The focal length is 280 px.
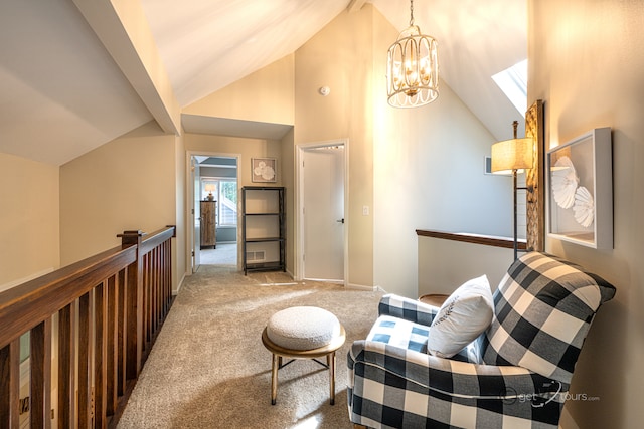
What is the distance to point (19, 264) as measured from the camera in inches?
104

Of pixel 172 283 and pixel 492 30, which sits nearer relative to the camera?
pixel 492 30

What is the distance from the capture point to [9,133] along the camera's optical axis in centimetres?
218

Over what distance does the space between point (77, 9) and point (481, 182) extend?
437 cm

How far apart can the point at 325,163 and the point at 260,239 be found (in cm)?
161

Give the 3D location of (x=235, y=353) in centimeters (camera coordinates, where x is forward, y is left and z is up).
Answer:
(211, 65, -104)

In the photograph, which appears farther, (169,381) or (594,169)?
(169,381)

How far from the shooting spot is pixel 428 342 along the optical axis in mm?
1314

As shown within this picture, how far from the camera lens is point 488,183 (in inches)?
158

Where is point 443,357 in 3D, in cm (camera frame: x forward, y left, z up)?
(122, -53, -62)

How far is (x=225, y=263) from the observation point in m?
5.34

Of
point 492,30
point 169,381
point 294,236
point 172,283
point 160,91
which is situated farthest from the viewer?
point 294,236

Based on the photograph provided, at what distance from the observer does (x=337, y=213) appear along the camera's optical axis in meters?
4.00

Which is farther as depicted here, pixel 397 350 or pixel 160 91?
pixel 160 91

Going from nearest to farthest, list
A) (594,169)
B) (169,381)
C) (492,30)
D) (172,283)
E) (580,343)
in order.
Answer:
(580,343) → (594,169) → (169,381) → (492,30) → (172,283)

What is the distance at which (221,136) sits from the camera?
4.57 m

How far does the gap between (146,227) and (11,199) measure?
3.74ft

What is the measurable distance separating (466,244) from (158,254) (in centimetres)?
292

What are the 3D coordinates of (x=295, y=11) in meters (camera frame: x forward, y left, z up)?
(2.94, 0.28, 2.13)

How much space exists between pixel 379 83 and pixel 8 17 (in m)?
3.18

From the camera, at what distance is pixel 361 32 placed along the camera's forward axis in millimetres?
3549

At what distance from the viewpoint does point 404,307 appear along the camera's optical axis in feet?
5.78

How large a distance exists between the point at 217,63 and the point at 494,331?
10.8 feet
